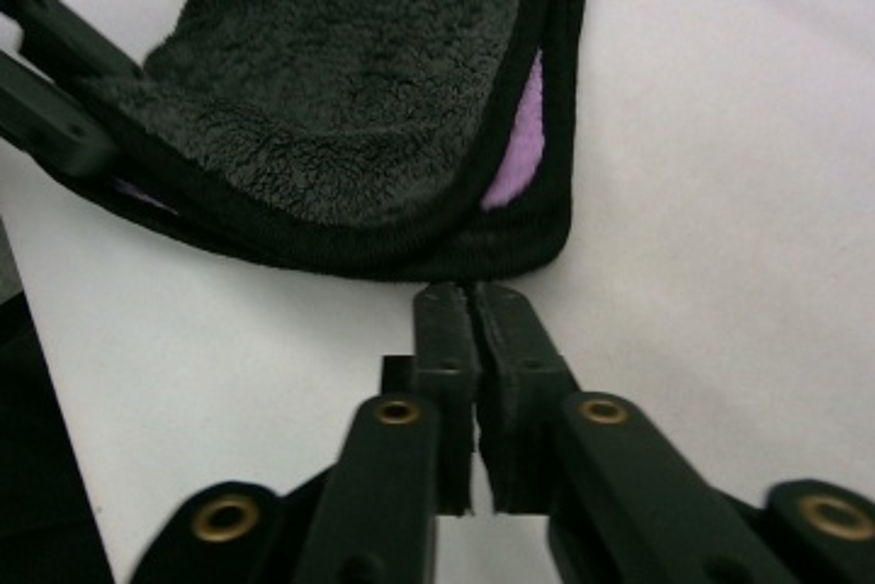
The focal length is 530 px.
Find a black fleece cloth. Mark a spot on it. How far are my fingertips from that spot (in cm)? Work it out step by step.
Where the fingertips would meet: at (461, 322), depth ≈ 11.2 cm
Black fleece cloth: at (312, 125), depth ≈ 16.1 cm
Forward = object depth - fingertip depth = 16.1 - 11.2 = 4.9 cm
Right of the fingertips ≈ -4.2 cm
Down from the fingertips ≈ -5.7 cm
Distance = √(forward² + right² + down²) = √(4.9² + (-4.2)² + (-5.7)²) = 8.6 cm
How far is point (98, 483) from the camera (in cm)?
14.5
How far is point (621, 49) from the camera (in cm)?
18.4
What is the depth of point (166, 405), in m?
0.152
